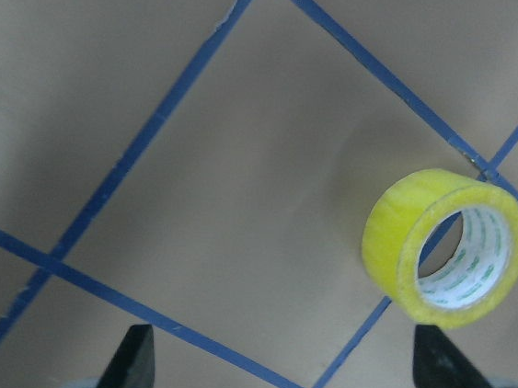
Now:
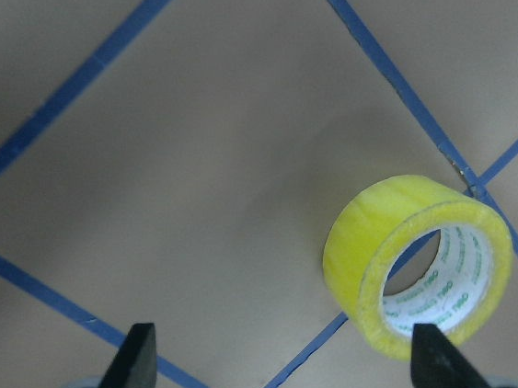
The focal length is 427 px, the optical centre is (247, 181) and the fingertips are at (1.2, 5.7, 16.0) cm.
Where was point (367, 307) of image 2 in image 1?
[405, 286]
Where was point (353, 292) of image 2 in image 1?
[392, 276]
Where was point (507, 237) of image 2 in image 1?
out of view
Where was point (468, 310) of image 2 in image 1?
[495, 279]
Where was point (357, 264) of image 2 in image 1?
[391, 251]
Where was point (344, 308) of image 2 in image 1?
[386, 292]
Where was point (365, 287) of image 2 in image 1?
[401, 269]
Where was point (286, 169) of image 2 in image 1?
[319, 179]
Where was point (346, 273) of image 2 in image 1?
[383, 261]
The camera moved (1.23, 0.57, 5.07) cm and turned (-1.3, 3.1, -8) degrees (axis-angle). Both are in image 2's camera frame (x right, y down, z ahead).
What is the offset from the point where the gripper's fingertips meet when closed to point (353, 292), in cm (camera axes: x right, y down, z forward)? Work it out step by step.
In image 1: (392, 276)
Lens distortion: small, but the shift is too small to rely on once the turn is undone
Depth: about 24.8 cm
Right of the camera = (x - centre x) * depth / focal length = (353 - 247) * 24.8 / 427 = 6.2 cm
Down from the camera = (y - centre y) * depth / focal length = (292 - 181) * 24.8 / 427 = 6.4 cm
Offset = (right, down, depth) - fingertips = (6.2, 6.4, 24.8) - (1.2, 5.7, 16.0) = (5.0, 0.7, 8.8) cm
Between the fingers? no
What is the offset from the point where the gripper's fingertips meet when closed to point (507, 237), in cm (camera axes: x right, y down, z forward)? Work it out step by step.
In image 1: out of view, so can't triangulate
Depth: about 26.1 cm
Right of the camera = (x - centre x) * depth / focal length = (507 - 247) * 26.1 / 427 = 15.9 cm
Down from the camera = (y - centre y) * depth / focal length = (237 - 181) * 26.1 / 427 = 3.4 cm
Offset = (right, down, depth) - fingertips = (15.9, 3.4, 26.1) - (1.2, 5.7, 16.0) = (14.7, -2.3, 10.1) cm
Between the fingers? no
